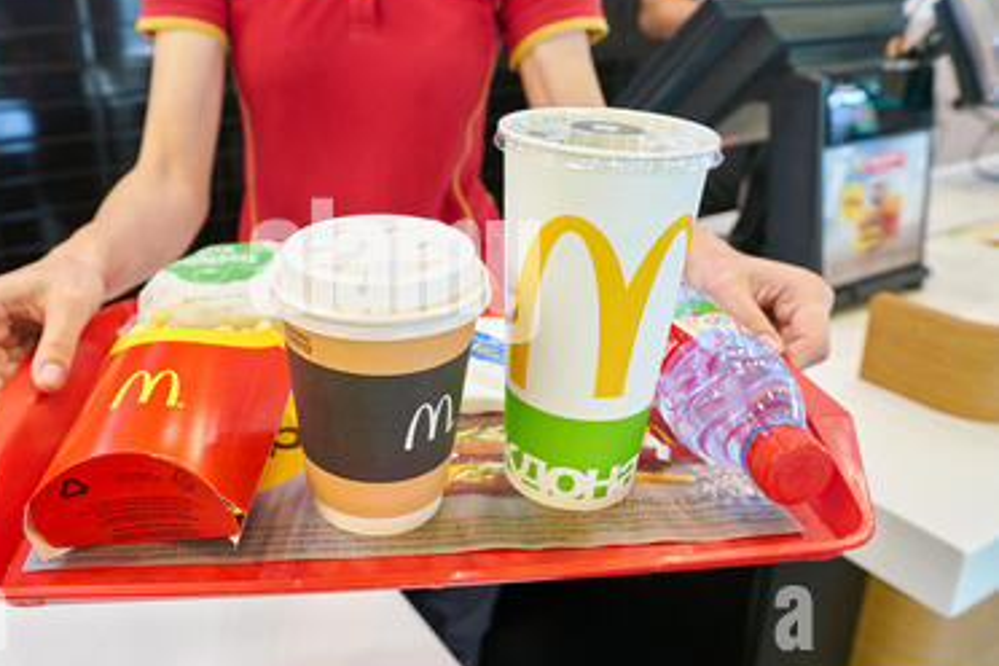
> What does the plastic water bottle @ <737, 404> measure across?
[a] 6.0 centimeters
[b] 8.5 centimeters
a
> Figure out the length of the brown coffee cup @ <379, 361>.
[a] 5.6 centimeters
[b] 12.6 centimeters
[c] 8.4 centimeters
b
> The plastic water bottle @ <737, 404> and the soda cup @ <589, 291>: distance?
[a] 10.0 centimeters
[b] 18.9 centimeters
a
> Can you estimate how long the coffee cup lid @ <379, 277> is?
[a] 4.3 centimeters
[b] 8.4 centimeters
b
> From the image, estimate how long the soda cup @ <589, 291> really is.
[a] 16.4 centimeters
[b] 8.8 centimeters
[c] 30.6 centimeters
[d] 57.1 centimeters
a
